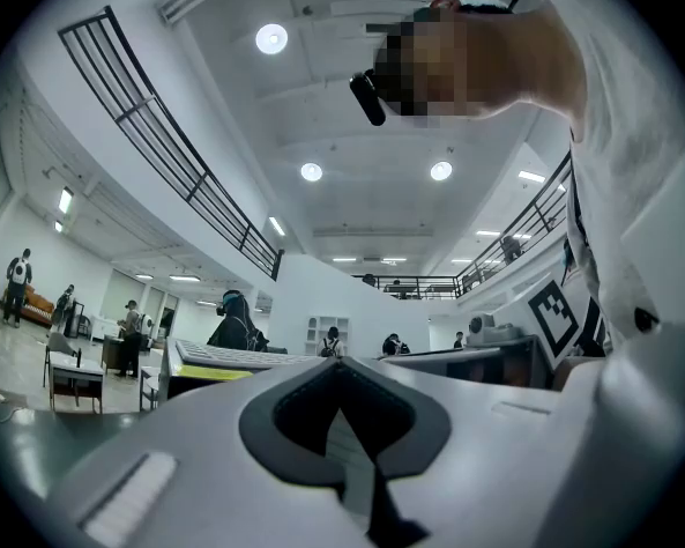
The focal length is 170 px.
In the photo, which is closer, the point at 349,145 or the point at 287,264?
the point at 349,145

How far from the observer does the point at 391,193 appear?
5.272m

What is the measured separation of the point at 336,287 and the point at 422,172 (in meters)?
4.151

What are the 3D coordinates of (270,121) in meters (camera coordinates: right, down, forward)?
(-1.763, -3.793, 3.295)

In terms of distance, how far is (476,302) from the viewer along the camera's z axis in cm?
456.0

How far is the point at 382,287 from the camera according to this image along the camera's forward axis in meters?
6.497

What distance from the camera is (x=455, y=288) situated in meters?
6.070

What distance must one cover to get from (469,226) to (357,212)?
435.1cm

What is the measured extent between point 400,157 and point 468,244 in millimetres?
5262

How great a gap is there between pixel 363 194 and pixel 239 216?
3836 millimetres

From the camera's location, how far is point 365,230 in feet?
23.229

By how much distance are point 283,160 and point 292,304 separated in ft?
13.663

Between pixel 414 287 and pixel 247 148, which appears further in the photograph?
pixel 414 287

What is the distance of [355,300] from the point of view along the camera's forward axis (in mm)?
4440

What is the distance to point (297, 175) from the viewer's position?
4.836m

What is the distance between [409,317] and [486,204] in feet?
15.802

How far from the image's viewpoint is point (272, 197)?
4.713m

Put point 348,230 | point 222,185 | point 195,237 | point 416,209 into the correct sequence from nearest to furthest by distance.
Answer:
point 195,237
point 222,185
point 416,209
point 348,230

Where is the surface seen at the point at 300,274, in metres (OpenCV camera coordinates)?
(-1.187, 0.017, 4.880)

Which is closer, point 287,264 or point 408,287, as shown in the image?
point 287,264

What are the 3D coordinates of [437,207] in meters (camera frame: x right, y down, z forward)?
(3.316, -2.309, 5.446)

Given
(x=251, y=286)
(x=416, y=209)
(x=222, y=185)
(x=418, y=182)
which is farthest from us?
(x=416, y=209)

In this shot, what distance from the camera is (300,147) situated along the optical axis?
4.024 metres
